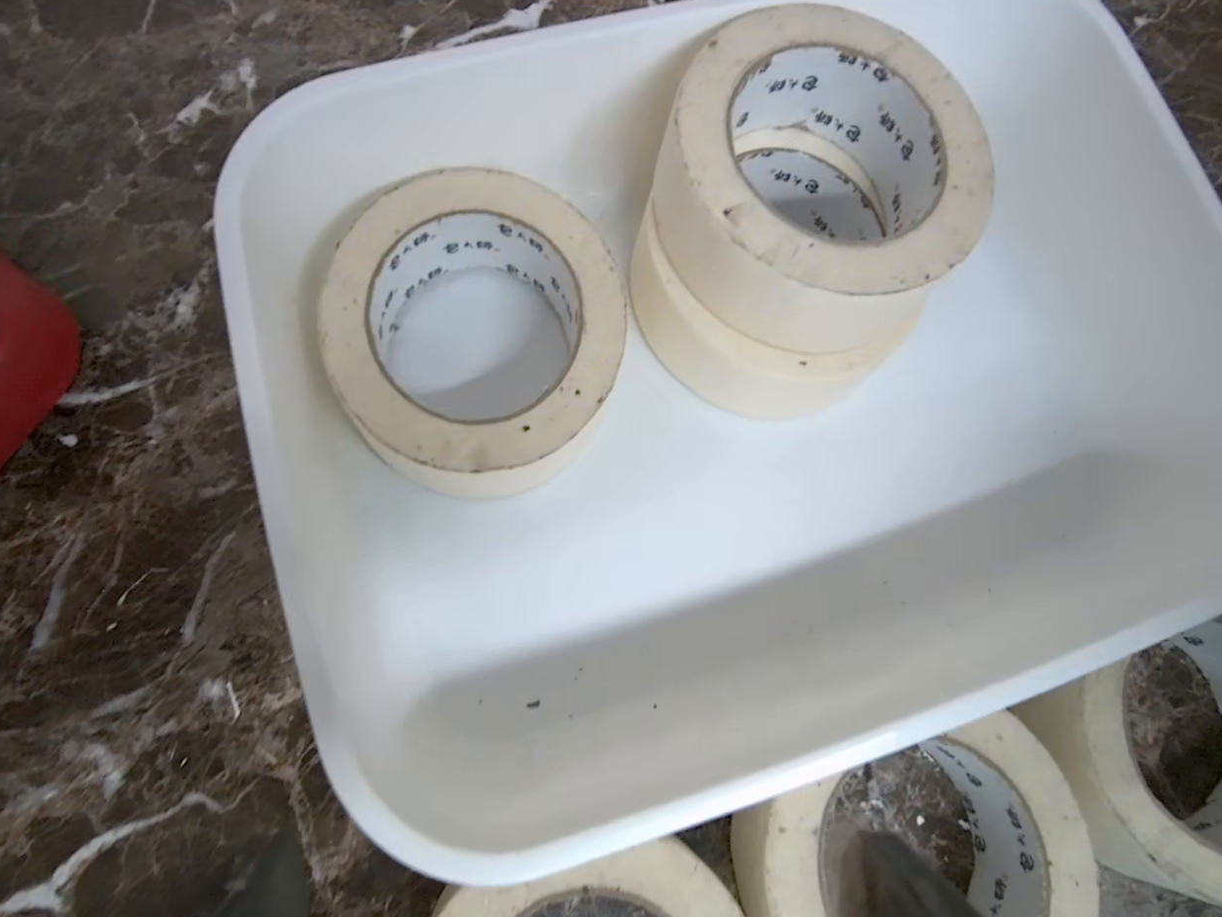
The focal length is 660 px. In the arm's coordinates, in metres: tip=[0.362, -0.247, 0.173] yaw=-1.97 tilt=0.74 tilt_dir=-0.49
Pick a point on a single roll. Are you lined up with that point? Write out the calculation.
Single roll: at (482, 474)
Where the gripper would land if lowered vertically: (537, 754)
Offset right in the image ~ -0.021 m
Offset up in the image ~ 0.091 m
Image right, in the arm's axes = (cos(yaw), sin(yaw)) = (cos(-1.97), sin(-1.97)) = (-0.389, -0.921)
Image up, in the arm's axes = (-sin(yaw), cos(yaw)) = (0.921, -0.389)
Move = offset right * image right + offset up * image up = -0.021 * (-0.389, -0.921) + 0.091 * (0.921, -0.389) = (0.092, -0.016) m
New position = tip + move = (0.362, -0.247) + (0.092, -0.016) = (0.454, -0.263) m
Distance to move = sqrt(0.092**2 + (-0.016)**2) = 0.093 m
Lined up (within 0.02 m)? 0.093 >= 0.02, so no
